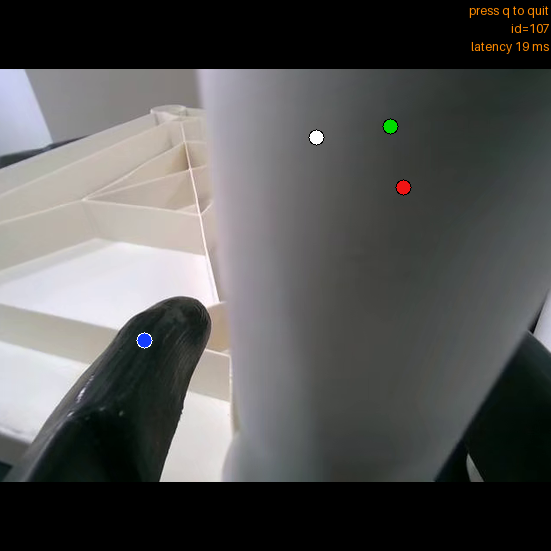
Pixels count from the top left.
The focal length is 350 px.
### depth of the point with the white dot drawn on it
6.0 centimetres from the camera.

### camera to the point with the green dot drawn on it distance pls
The depth is 5.1 centimetres.

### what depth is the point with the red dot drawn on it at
Around 5.3 centimetres.

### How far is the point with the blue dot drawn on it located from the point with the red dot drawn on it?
The distance is about 5.3 centimetres.

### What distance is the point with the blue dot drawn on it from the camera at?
About 6.7 centimetres from the camera.

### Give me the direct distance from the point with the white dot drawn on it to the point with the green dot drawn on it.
About 1.3 centimetres, straight-line.

